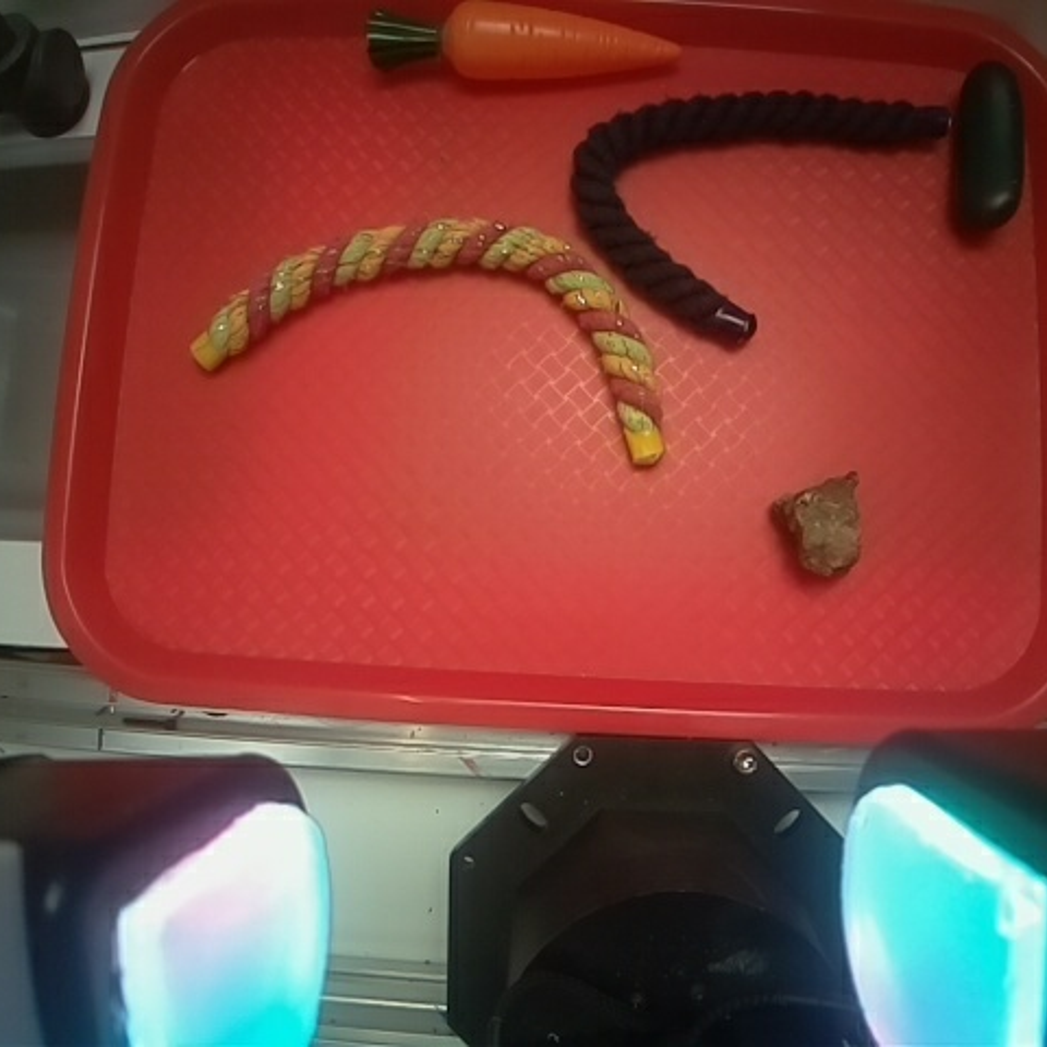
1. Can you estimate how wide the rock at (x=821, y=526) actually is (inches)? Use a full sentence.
The width across the rock at (x=821, y=526) works out to 1.1 inches.
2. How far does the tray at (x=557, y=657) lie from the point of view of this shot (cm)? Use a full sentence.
The tray at (x=557, y=657) is at a depth of 28.1 centimeters.
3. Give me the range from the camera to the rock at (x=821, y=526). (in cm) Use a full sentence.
Measured from the camera, the rock at (x=821, y=526) is 25.7 centimeters away.
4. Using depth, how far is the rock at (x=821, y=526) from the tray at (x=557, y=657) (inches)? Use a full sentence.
From the rock at (x=821, y=526) to the tray at (x=557, y=657) it is 4.3 inches.
